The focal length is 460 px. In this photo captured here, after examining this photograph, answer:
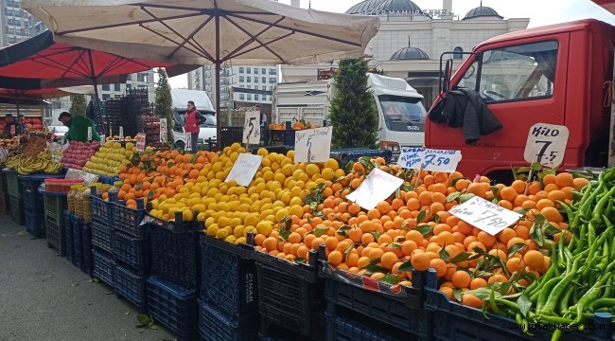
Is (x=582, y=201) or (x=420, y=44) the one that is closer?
(x=582, y=201)

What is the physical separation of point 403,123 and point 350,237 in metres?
8.91

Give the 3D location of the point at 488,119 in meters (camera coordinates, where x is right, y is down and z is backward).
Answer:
(1.80, -0.50, -4.57)

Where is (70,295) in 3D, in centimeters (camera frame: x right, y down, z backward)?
(-249, 131, -484)

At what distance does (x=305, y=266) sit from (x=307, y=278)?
0.24 feet

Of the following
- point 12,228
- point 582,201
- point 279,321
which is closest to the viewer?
point 582,201

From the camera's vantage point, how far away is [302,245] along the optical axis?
9.35ft

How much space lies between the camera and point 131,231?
172 inches

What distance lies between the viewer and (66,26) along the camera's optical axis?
5297 mm

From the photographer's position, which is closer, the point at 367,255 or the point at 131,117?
the point at 367,255

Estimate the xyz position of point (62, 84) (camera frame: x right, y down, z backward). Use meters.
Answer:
(-5.75, -2.01, -10.84)

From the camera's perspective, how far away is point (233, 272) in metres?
3.23

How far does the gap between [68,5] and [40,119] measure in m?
19.2

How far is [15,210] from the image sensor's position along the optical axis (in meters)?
8.41

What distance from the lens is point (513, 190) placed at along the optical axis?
108 inches

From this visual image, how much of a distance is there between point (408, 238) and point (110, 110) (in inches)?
550

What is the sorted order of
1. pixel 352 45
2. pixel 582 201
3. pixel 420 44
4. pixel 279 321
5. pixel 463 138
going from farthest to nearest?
1. pixel 420 44
2. pixel 352 45
3. pixel 463 138
4. pixel 279 321
5. pixel 582 201

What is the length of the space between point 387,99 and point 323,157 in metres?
8.90

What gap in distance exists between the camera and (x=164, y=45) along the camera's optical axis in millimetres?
6836

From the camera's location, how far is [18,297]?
15.6 ft

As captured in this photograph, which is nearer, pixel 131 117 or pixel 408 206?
pixel 408 206

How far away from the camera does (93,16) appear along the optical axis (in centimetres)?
504

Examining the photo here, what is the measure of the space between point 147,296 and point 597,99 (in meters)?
4.47
